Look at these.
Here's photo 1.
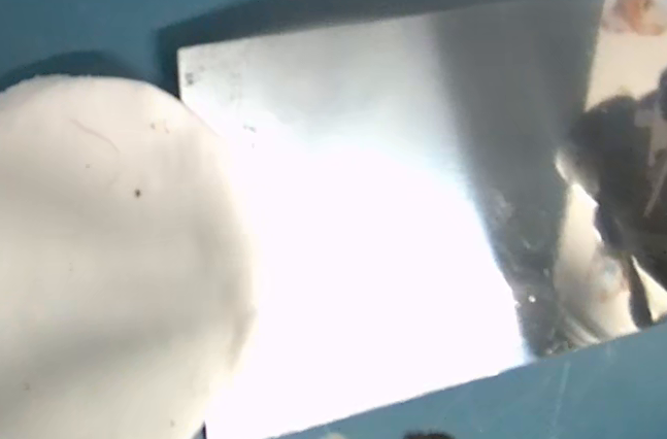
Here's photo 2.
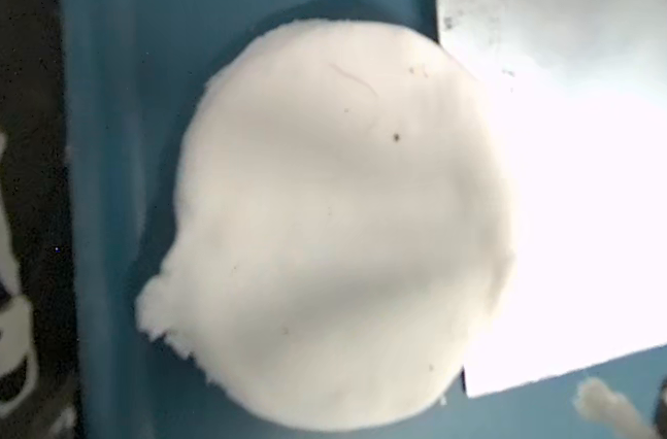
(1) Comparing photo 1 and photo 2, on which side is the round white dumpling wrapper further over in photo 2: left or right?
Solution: right
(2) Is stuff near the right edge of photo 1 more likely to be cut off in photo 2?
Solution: yes
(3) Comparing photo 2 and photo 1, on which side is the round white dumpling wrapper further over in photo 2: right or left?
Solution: right
